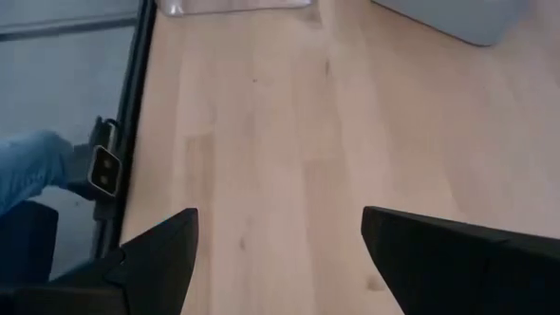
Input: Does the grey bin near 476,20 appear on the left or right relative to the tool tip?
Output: Right
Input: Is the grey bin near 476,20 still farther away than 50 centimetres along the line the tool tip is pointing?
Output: No
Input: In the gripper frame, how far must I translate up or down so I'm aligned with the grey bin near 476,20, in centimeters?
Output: Up: 9 centimetres
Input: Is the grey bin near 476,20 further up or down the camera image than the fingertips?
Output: Up
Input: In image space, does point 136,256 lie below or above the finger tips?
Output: Below
